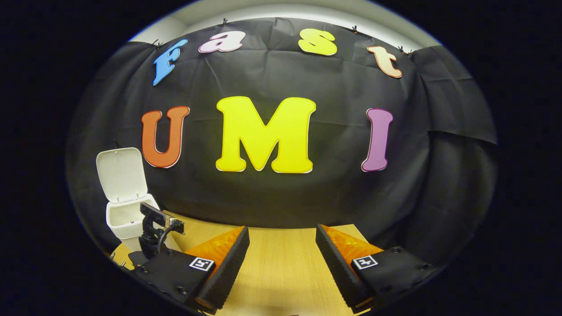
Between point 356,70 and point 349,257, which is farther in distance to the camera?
point 356,70

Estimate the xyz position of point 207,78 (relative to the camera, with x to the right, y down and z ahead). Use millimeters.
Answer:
(-316, -394, 473)

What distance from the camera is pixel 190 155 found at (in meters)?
0.526

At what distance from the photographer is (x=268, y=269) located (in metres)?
0.434

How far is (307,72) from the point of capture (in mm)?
471

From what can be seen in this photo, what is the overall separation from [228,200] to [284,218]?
26.7cm

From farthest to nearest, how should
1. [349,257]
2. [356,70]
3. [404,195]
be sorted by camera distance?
1. [404,195]
2. [356,70]
3. [349,257]

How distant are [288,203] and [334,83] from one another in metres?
0.595

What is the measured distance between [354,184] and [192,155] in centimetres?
71.4

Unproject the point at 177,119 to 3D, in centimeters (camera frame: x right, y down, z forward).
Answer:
(-45.5, -20.1, 49.5)

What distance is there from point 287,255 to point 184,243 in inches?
19.96

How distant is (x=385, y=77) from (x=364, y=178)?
22.95 inches

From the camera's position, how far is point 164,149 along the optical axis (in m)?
0.516

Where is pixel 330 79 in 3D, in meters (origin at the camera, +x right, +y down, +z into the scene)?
(0.195, -0.358, 0.475)

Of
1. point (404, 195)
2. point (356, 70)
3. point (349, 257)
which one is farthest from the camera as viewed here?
point (404, 195)

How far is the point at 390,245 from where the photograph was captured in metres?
0.620

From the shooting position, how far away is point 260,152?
539 millimetres

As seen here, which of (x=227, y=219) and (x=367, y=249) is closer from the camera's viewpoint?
(x=367, y=249)

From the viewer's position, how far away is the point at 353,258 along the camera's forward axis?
6.7cm

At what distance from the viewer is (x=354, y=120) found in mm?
512

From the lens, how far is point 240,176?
556 mm

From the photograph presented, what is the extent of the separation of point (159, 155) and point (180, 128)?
200 mm
